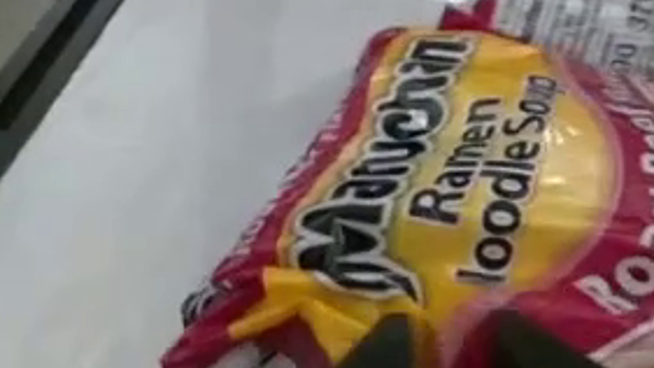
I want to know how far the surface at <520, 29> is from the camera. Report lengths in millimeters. 189
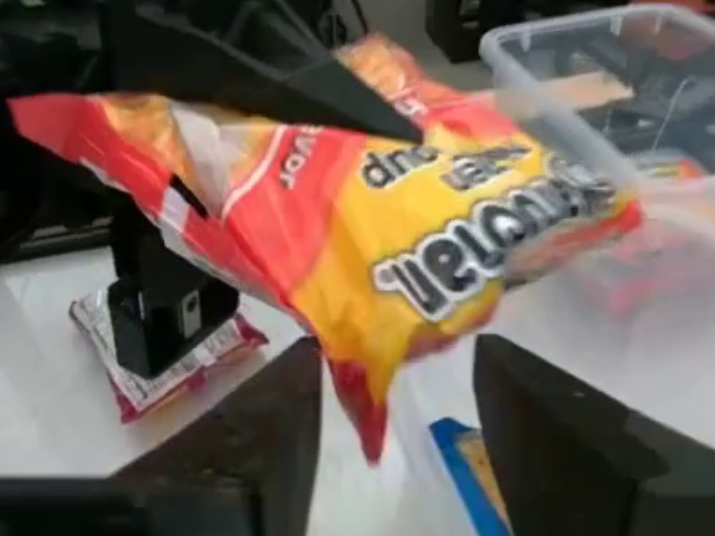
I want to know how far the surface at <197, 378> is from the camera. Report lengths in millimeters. 409
